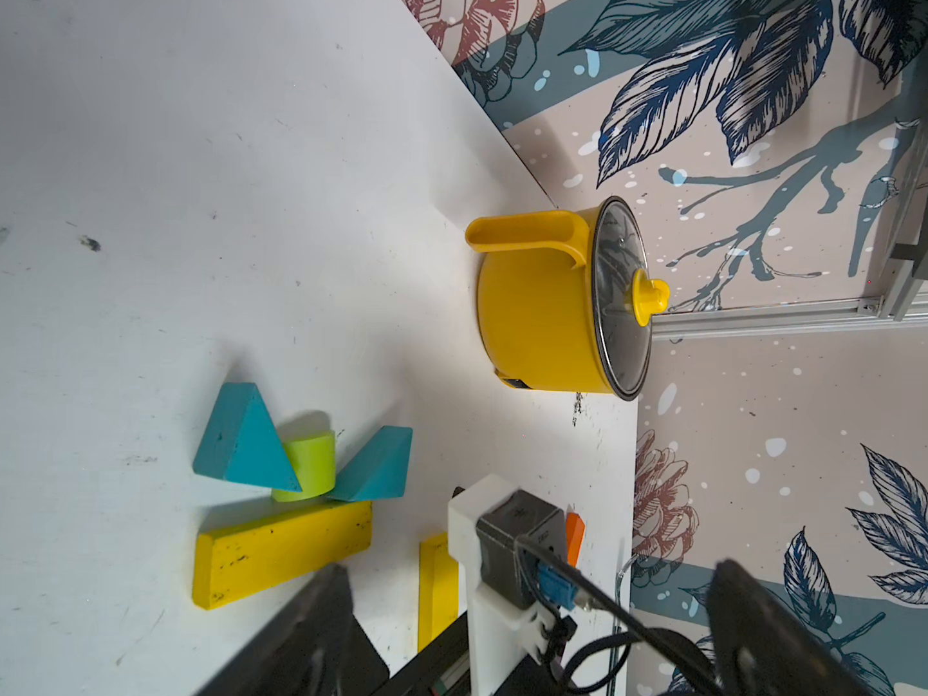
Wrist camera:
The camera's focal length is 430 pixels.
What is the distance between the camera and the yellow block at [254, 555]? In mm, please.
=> 211 mm.
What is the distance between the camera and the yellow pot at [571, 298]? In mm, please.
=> 341 mm.
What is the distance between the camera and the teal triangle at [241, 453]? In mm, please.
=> 195 mm.
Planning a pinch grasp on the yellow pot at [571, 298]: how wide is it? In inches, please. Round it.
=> 7 in.
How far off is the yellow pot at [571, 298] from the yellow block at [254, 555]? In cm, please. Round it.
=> 25 cm.
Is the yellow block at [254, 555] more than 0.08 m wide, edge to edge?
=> No.
